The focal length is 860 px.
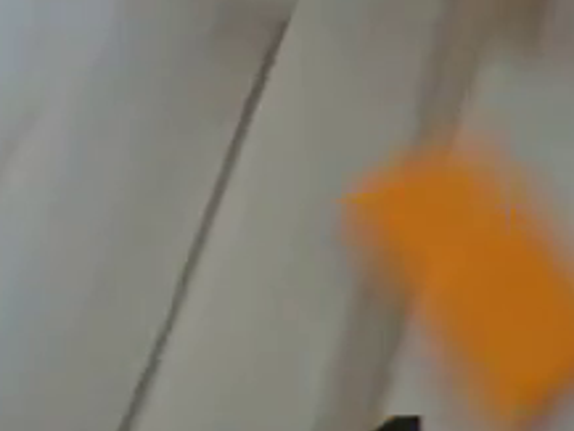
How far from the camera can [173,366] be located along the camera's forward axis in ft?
0.589

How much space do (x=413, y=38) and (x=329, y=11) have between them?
2.2 cm

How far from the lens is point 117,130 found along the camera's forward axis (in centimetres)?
20.8

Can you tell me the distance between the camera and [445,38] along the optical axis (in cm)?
21.2

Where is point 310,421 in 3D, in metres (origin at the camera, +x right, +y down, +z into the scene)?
(0.005, 0.041, 0.171)

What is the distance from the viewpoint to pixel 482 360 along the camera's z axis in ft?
0.564

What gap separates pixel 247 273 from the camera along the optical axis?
0.615 feet

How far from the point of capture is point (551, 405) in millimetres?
166

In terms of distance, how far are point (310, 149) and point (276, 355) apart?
5.0 centimetres

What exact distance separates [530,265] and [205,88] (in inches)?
3.39

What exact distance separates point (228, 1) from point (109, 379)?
0.098 metres

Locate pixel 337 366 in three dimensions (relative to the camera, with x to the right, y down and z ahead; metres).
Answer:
(0.010, 0.031, 0.176)

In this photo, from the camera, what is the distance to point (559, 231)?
0.184 m

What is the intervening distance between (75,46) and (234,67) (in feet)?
0.123

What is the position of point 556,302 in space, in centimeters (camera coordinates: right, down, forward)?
(5.7, 1.8, 17.6)

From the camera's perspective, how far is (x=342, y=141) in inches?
7.91

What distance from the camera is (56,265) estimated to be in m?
0.193

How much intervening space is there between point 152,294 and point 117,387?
21mm
